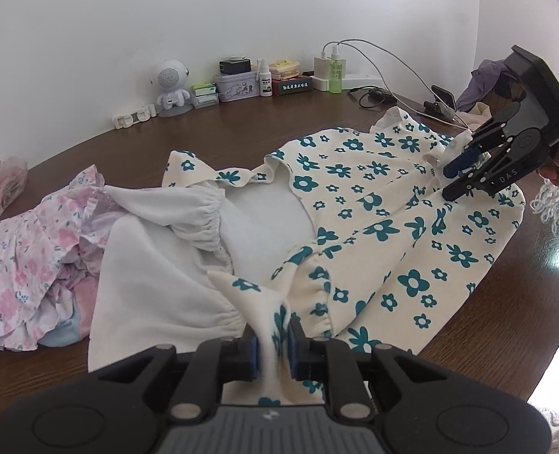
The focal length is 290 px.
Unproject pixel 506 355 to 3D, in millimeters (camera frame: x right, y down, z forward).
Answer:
(187, 97, 161)

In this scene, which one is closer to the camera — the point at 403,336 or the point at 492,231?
the point at 403,336

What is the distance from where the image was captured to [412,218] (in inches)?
9.64

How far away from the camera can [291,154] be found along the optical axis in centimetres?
35.7

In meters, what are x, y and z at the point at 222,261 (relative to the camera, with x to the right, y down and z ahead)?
(-0.047, 0.028, 0.234)

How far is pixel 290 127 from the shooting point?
0.477 metres

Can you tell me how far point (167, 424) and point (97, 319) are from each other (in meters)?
0.177

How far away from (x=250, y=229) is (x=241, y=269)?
0.165ft

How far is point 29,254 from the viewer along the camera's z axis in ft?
0.597

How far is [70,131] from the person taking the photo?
0.535 meters

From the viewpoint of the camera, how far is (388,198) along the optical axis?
0.299m

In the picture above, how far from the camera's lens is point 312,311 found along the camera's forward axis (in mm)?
169

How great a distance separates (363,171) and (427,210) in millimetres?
107

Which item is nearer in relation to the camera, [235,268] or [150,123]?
[235,268]

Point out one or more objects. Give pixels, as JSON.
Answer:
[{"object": "floral garment", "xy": [380, 219]}]

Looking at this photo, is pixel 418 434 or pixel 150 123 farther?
pixel 150 123

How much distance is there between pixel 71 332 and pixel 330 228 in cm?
25.0

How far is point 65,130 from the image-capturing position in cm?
52.5
